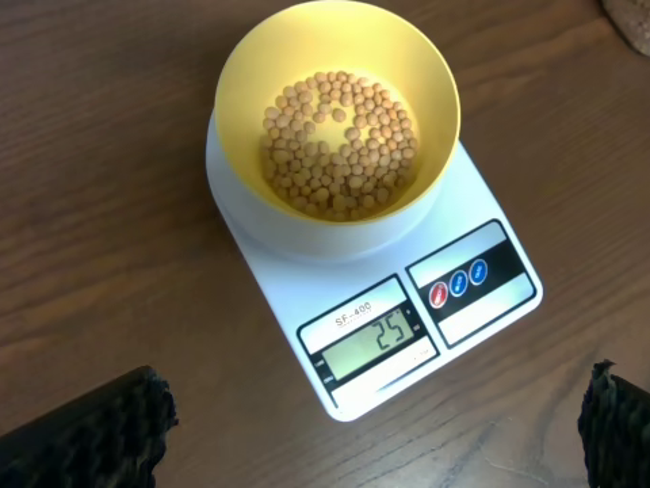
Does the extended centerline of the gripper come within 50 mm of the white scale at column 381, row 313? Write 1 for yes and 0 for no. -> 0
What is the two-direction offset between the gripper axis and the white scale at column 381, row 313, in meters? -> To line the gripper up with the white scale at column 381, row 313 in its own frame, it should move 0.001 m to the right and 0.077 m down.
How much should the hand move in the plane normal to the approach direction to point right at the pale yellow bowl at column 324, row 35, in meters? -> You'd move 0.030 m to the left and 0.069 m up.
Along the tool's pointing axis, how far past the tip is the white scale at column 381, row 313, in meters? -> Around 0.142 m forward.
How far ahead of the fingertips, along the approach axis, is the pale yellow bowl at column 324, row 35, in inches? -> About 7.5 in along the axis.
